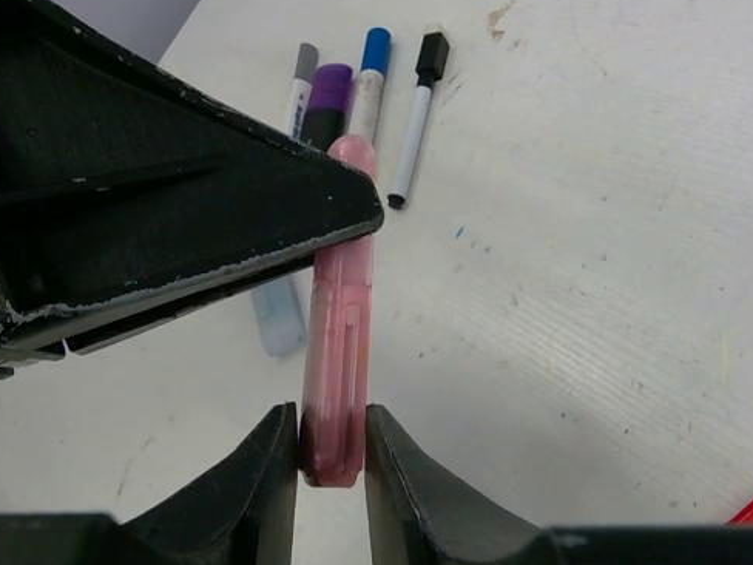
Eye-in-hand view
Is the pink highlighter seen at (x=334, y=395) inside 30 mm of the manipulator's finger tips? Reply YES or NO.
YES.

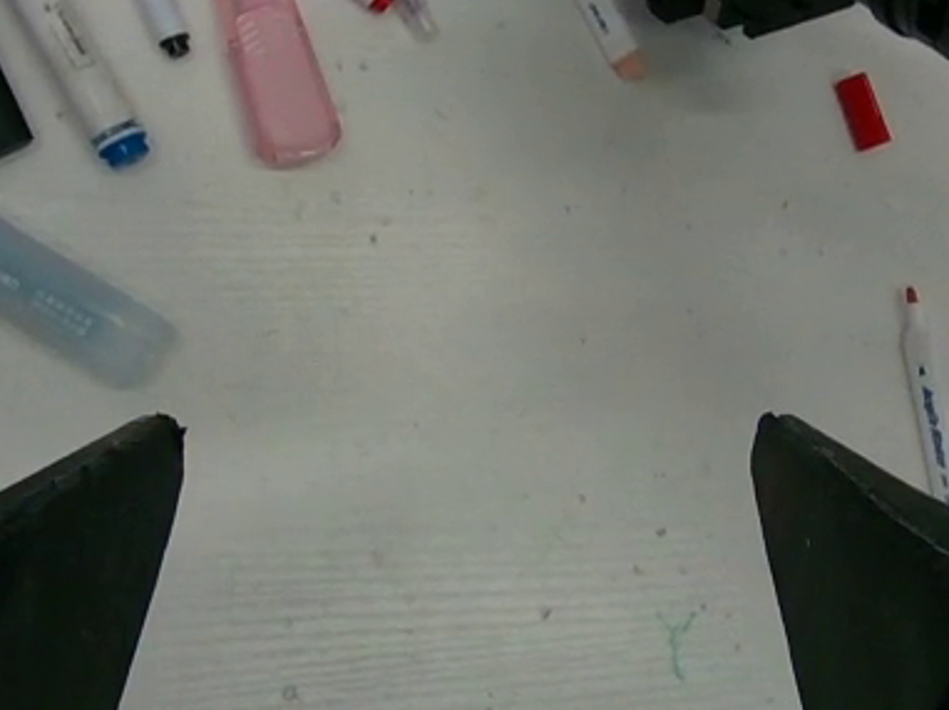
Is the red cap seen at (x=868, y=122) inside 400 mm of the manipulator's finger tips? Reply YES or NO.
YES.

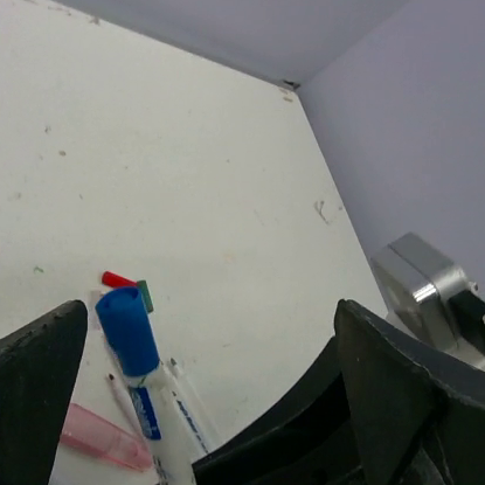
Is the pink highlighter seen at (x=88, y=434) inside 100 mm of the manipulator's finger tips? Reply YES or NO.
NO.

